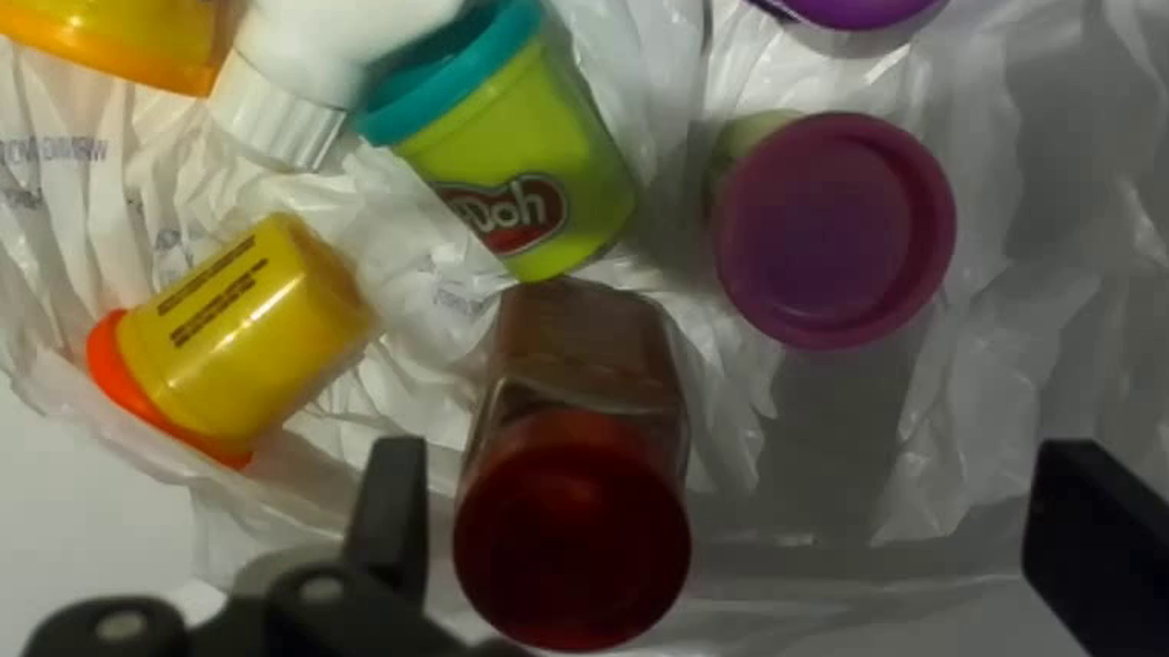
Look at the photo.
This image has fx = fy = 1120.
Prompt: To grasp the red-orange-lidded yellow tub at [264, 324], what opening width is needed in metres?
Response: 0.043 m

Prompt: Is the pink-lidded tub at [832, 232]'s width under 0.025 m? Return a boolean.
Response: False

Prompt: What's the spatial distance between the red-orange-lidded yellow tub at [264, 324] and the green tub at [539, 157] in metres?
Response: 0.076 m

